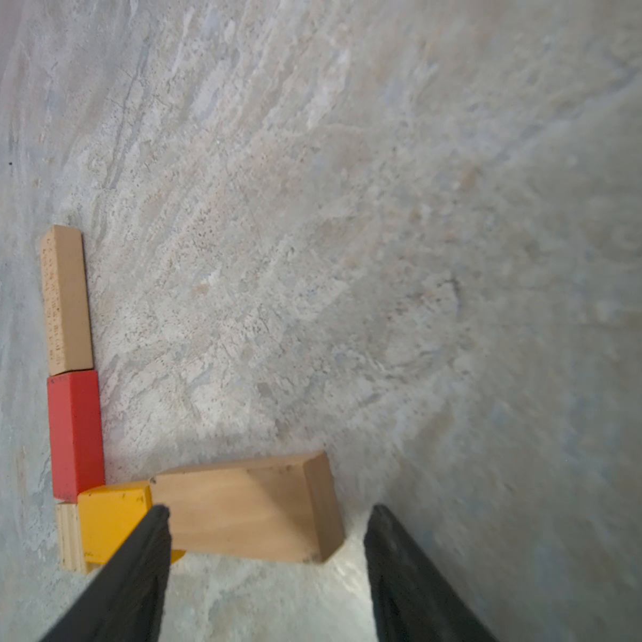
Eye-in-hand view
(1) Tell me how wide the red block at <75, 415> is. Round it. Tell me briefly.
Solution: Something like 1 inch.
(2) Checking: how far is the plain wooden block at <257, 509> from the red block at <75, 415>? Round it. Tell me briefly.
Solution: Somewhere around 5 inches.
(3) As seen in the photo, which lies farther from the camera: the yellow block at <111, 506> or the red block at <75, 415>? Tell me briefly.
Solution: the red block
